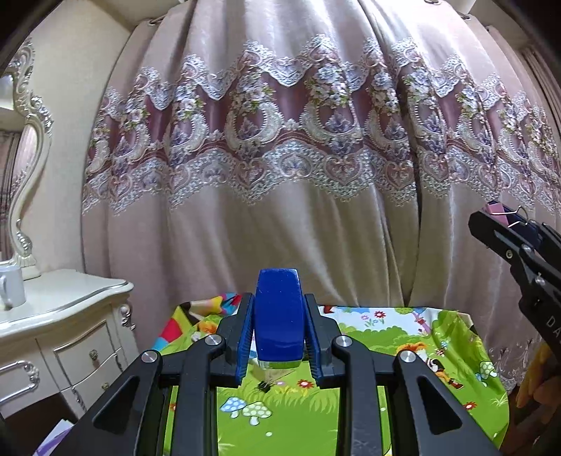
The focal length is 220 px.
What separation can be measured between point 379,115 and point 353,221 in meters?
0.387

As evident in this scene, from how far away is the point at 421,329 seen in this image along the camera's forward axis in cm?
57.7

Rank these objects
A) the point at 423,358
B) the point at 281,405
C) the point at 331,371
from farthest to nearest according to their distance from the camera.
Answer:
the point at 423,358 → the point at 281,405 → the point at 331,371

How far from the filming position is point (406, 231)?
63.5 centimetres

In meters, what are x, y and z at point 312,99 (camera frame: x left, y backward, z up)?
(-0.121, -0.597, 0.471)

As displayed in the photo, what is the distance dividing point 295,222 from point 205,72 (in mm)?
703

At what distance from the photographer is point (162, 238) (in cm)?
71.1

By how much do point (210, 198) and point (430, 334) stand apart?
2.943ft

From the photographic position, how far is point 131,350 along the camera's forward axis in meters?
0.507

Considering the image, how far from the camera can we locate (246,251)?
2.481 ft

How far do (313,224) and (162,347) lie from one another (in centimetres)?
56.8

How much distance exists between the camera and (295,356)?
89mm

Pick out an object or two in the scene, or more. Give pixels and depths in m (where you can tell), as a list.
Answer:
- white dresser (63, 309)
- pink curtain (281, 140): 0.647 m
- white mug (12, 286)

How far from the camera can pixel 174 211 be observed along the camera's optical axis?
65.3 centimetres

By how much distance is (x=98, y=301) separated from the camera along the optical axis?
1.263ft

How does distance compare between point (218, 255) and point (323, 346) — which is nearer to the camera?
point (323, 346)

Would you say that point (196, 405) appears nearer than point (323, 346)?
Yes

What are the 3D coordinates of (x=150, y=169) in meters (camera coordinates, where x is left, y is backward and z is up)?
(0.480, -0.693, 0.276)
